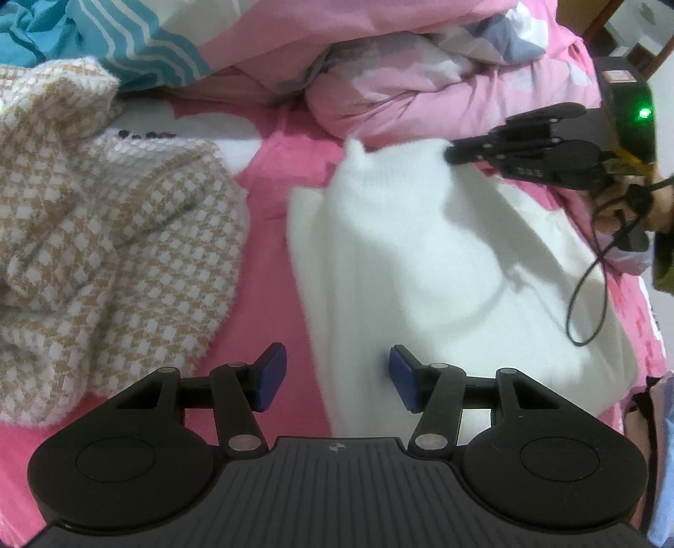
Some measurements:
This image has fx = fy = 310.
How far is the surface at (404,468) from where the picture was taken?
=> Depth: 5.8 centimeters.
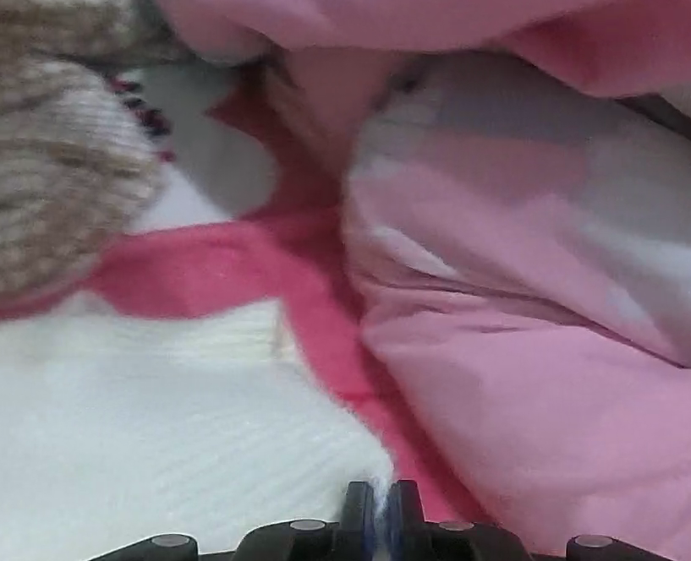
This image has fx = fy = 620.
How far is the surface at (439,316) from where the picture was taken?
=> Depth: 21.1 centimeters.
